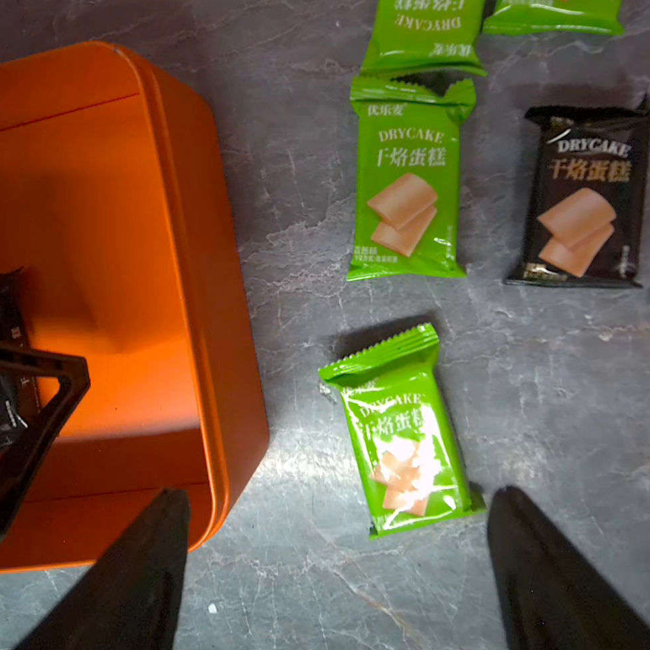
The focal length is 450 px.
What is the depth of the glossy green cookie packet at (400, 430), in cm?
19.9
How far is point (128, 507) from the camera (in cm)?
21.8
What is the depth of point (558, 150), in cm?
17.9
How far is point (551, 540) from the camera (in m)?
0.075
